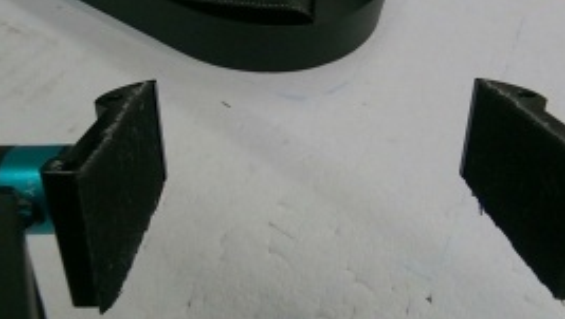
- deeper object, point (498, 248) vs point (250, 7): point (250, 7)
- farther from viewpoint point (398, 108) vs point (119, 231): point (398, 108)
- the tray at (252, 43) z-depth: 22 cm
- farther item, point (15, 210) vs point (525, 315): point (525, 315)
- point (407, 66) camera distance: 25 cm
